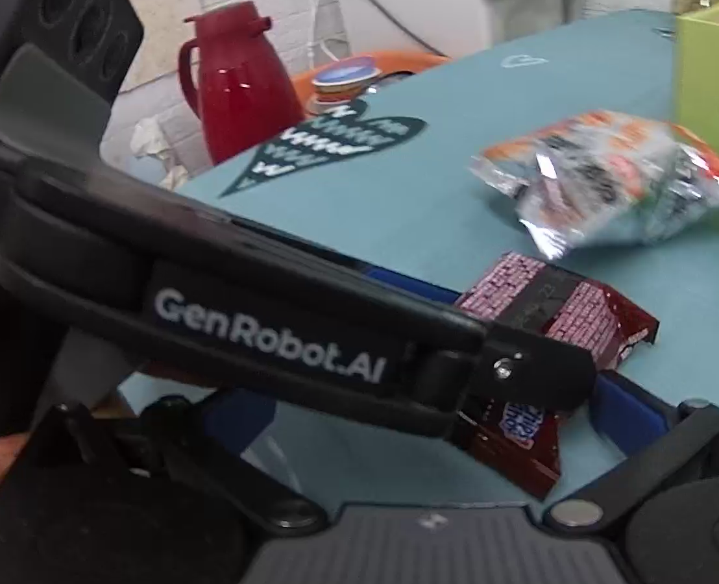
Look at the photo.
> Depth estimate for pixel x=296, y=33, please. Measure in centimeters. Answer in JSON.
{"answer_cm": 95.5}
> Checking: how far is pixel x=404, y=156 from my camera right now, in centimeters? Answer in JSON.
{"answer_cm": 31.7}
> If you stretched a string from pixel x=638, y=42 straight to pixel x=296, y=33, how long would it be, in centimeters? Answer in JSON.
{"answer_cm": 74.6}
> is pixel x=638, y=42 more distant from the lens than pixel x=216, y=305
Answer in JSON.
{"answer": true}
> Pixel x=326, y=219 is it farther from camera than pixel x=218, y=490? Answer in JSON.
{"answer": true}
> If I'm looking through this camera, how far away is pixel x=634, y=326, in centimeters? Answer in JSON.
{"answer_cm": 13.4}
